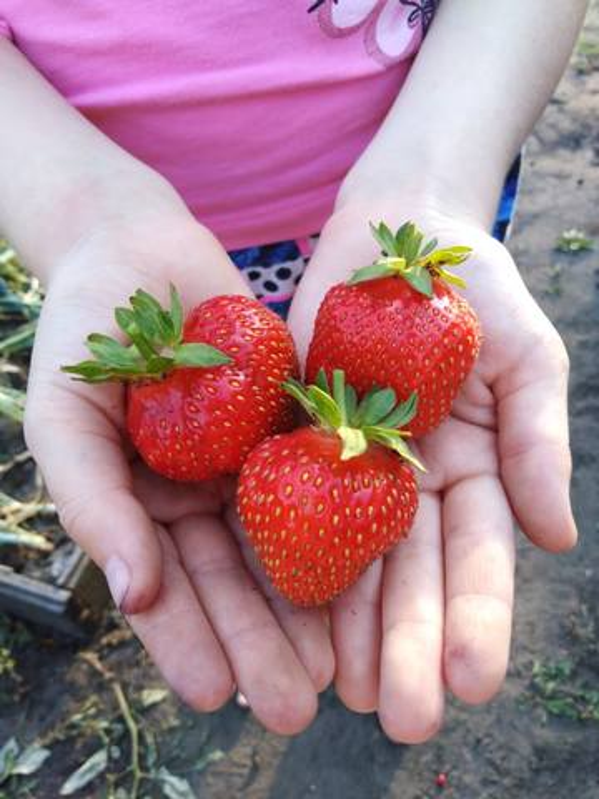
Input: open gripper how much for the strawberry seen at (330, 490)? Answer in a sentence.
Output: I'd put it at 37mm.
